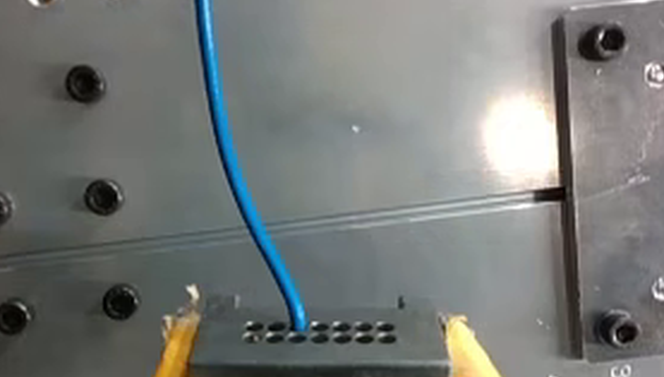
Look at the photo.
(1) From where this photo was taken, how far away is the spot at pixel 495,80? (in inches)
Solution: Depth: 8.1in.
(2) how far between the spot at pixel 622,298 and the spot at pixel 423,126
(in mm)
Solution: Around 76mm, point to point.
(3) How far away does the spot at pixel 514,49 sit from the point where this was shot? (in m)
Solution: 0.205m, roughly.
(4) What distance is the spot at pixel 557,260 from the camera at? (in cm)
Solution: Close to 21.1cm.
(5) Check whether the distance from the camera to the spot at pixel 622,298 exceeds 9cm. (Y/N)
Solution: Y
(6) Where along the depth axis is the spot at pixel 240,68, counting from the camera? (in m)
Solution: About 0.199m.
